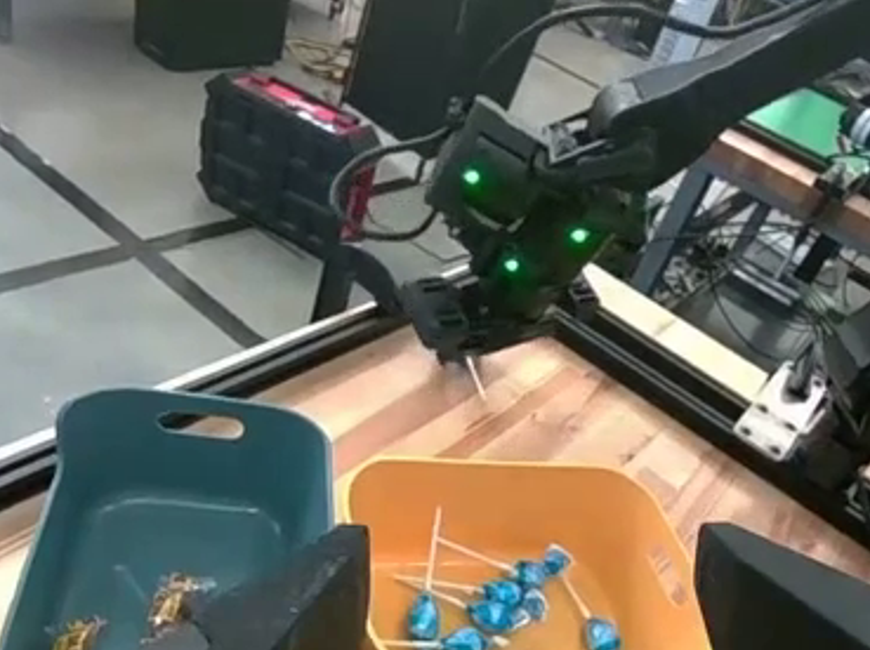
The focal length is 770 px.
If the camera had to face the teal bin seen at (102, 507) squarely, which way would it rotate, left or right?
left
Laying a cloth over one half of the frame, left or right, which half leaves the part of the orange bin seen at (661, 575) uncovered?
left
